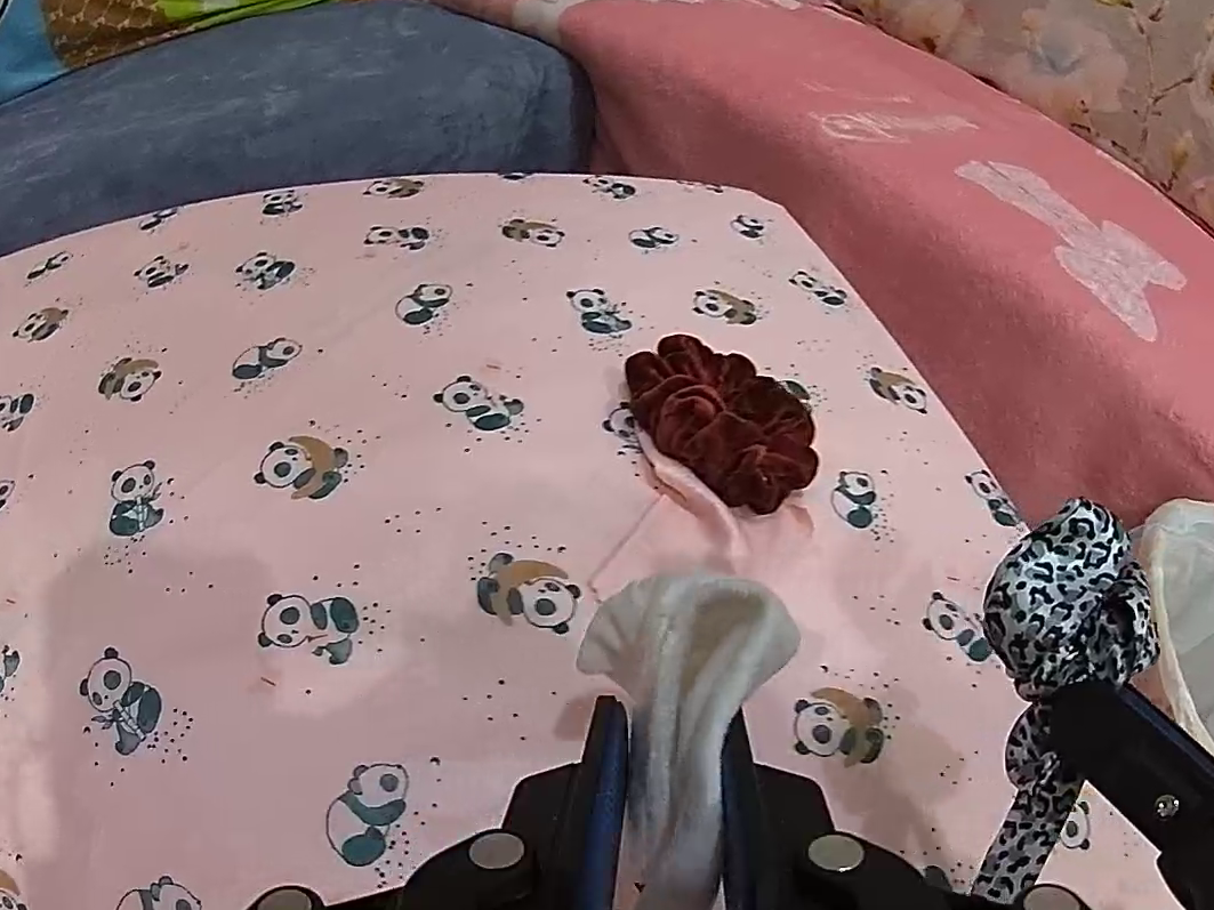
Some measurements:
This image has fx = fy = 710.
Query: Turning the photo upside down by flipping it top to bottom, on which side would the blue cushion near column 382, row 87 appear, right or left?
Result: Left
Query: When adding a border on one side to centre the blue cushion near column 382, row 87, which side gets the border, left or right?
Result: Left
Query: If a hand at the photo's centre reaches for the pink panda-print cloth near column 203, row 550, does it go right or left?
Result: Left
